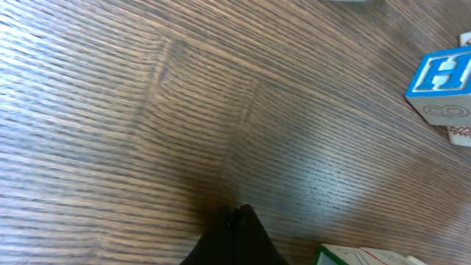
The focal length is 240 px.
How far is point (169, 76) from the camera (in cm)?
8.6
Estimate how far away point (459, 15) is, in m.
0.145
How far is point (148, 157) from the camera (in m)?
0.086
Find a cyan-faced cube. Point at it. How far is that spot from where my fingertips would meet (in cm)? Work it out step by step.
Where the fingertips would meet: pixel (233, 217), depth ≈ 9.5 cm
Cyan-faced cube: pixel (438, 90), depth ≈ 12.0 cm
Forward = object depth - fingertip depth = 12.0 - 9.5 = 2.5 cm
Right of the fingertips ≈ 10.4 cm
Down from the fingertips ≈ -5.5 cm
Distance = √(forward² + right² + down²) = √(2.5² + 10.4² + (-5.5)²) = 12.0 cm
